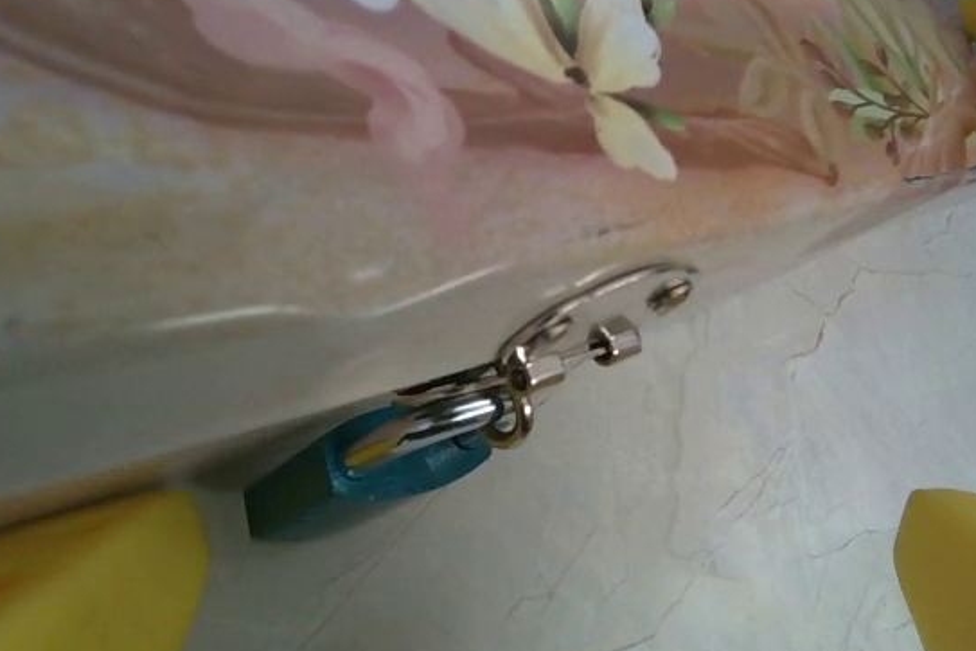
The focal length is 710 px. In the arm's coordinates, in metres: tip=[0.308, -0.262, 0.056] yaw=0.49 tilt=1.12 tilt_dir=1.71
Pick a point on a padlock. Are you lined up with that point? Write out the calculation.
Padlock: pixel (363, 470)
Where the gripper would land if lowered vertically: (420, 568)
Offset right in the image ≈ -0.023 m
Offset up in the image ≈ 0.006 m
Image right, in the arm's axes = (cos(yaw), sin(yaw)) = (cos(0.49), sin(0.49)) = (0.882, 0.471)
Image up, in the arm's axes = (-sin(yaw), cos(yaw)) = (-0.471, 0.882)
Move = offset right × image right + offset up × image up = -0.023 × (0.882, 0.471) + 0.006 × (-0.471, 0.882) = (-0.023, -0.006) m
Target = tip + move = (0.308, -0.262) + (-0.023, -0.006) = (0.285, -0.268) m
Length of the move = √((-0.023)² + (-0.006)²) = 0.024 m
Lined up (within 0.02 m)? 0.024 ≥ 0.02, so no
